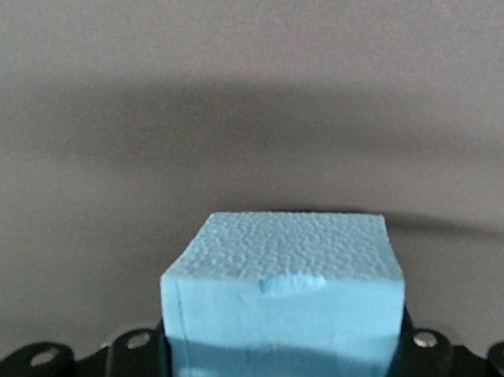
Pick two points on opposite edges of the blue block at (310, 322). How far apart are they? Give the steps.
Physical span ≈ 5.6 cm
Edges: (165, 322), (400, 322)
Span in pixels = 400 − 165 = 235 px
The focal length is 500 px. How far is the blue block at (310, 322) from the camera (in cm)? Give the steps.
Depth = focal length × physical span / span in pixels = 500 × 5.6 / 235 = 11.9 cm
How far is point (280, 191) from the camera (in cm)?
18.9
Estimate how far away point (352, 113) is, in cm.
17.9
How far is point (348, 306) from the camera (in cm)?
11.6
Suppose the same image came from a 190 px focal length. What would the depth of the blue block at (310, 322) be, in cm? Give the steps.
Depth = focal length × physical span / span in pixels = 190 × 5.6 / 235 = 4.5 cm
